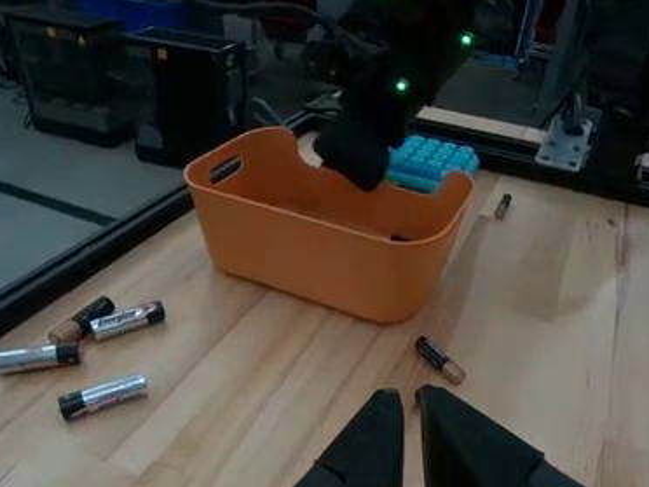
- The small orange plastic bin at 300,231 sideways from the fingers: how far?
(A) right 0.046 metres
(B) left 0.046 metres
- B
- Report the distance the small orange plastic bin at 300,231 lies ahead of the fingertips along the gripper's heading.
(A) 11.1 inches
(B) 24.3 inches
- A
